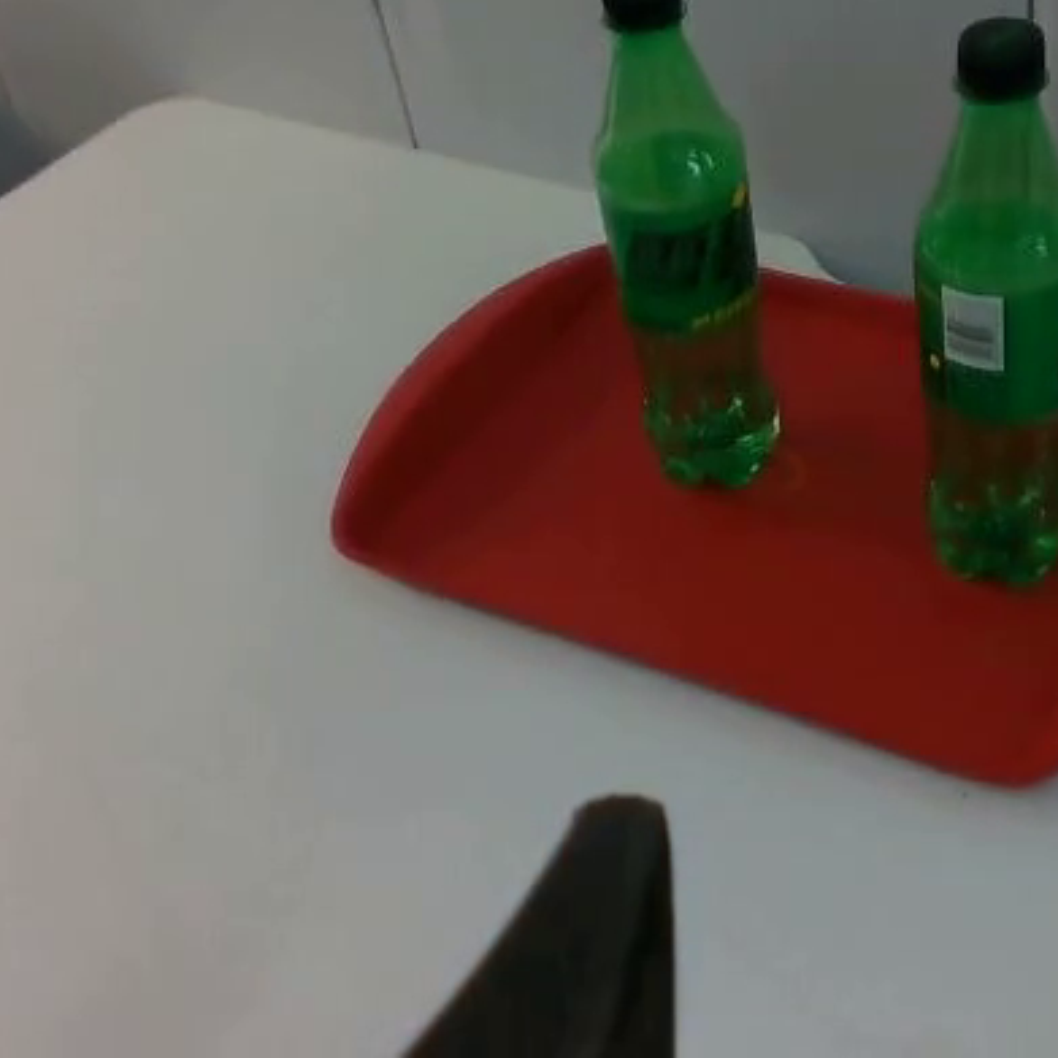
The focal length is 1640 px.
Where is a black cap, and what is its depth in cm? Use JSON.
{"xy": [1002, 50], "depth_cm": 54.1}
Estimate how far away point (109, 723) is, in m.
0.68
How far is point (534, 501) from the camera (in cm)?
75.2
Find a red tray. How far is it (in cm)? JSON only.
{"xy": [504, 491], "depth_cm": 76.0}
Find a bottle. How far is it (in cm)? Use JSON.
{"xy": [672, 158], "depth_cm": 63.9}
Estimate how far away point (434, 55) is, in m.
0.95
